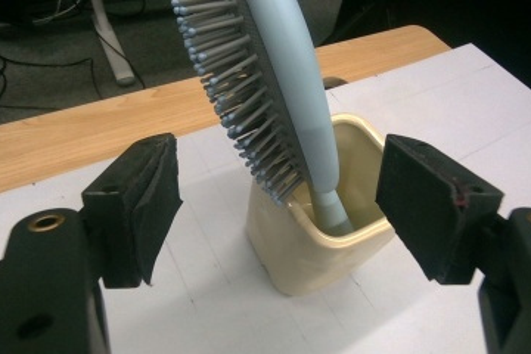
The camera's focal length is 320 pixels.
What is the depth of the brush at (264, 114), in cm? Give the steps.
Physical size ≈ 4.1 cm
Edges: (227, 127), (325, 95)
Apparent size = √((325 - 227)² + (127 - 95)²) = 103 px
Distance = focal length × physical size / apparent size = 320 × 4.1 / 103 = 12.7 cm
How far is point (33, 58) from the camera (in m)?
1.330
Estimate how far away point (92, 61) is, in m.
1.364
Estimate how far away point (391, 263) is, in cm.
27.5
